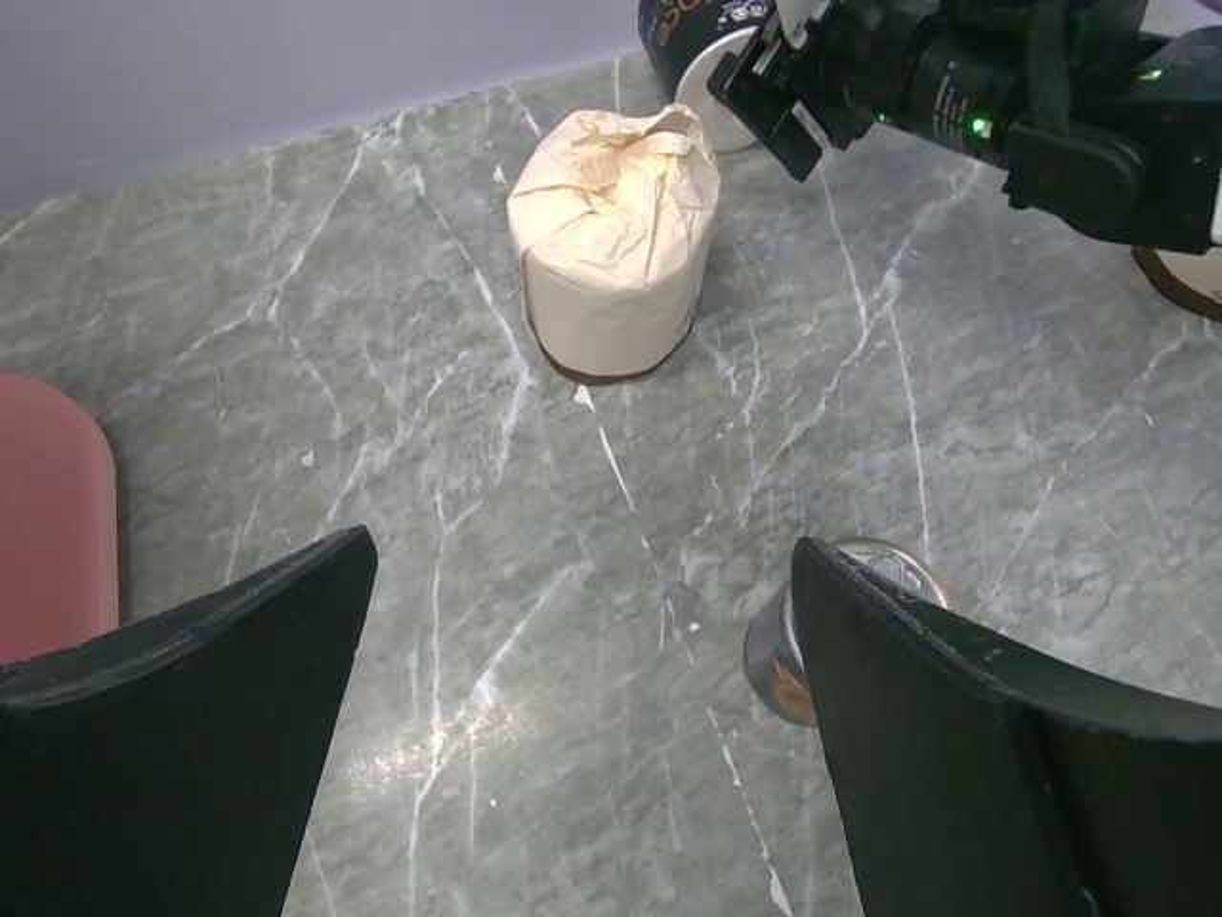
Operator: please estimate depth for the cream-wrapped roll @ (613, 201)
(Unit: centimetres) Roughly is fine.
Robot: Somewhere near 39cm.
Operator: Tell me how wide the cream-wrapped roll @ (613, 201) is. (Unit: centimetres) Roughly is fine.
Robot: 10cm or so.
